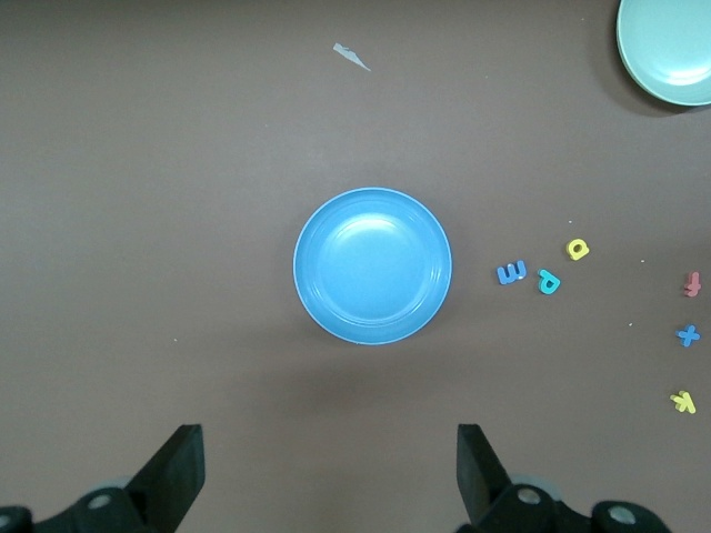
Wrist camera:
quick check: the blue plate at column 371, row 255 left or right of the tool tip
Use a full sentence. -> The side of the gripper that the blue plate at column 371, row 255 is on is the right.
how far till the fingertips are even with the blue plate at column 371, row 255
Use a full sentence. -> The remaining forward travel before the fingers are even with the blue plate at column 371, row 255 is 0.396 m.
